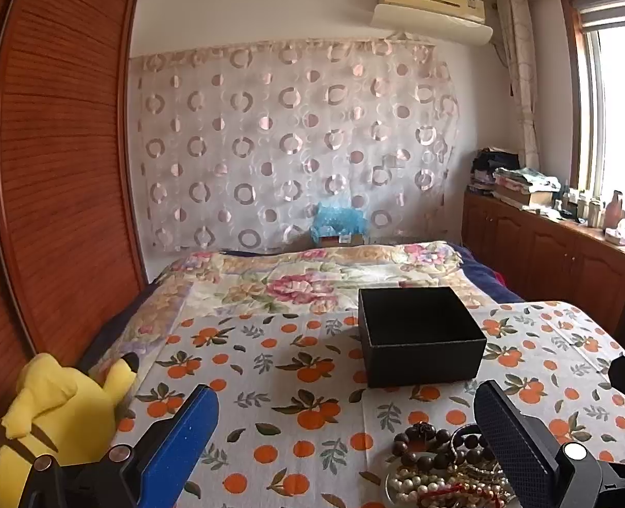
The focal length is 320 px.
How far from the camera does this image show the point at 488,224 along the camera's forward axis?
76.08 inches

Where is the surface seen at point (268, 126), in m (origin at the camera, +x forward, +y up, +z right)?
(1.996, 0.859, -0.305)

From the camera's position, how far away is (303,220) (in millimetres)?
2223

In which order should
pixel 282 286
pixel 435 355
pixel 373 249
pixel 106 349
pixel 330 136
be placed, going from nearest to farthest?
pixel 435 355, pixel 106 349, pixel 282 286, pixel 373 249, pixel 330 136

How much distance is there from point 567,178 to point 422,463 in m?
2.16

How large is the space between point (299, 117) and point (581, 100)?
6.141 feet

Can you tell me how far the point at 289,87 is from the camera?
1.92 meters

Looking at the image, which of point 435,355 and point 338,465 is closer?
point 338,465

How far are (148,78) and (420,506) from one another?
251.9 cm

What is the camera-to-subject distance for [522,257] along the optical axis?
1579mm

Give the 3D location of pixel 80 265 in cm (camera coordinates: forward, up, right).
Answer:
(82.0, -0.6, -75.1)

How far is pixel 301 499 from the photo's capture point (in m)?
0.19

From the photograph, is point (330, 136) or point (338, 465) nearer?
point (338, 465)

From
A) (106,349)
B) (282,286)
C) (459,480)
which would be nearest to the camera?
(459,480)

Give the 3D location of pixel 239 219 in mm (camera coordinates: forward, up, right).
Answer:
(2169, 243, -510)

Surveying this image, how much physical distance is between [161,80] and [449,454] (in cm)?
244.1

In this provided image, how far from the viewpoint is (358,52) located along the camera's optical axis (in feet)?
6.12

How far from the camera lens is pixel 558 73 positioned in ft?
4.59

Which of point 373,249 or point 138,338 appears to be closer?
point 138,338

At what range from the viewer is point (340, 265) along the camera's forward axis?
1.42m

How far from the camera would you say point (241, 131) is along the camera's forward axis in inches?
78.30

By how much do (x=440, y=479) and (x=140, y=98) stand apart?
8.144ft

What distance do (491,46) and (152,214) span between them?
2887 mm
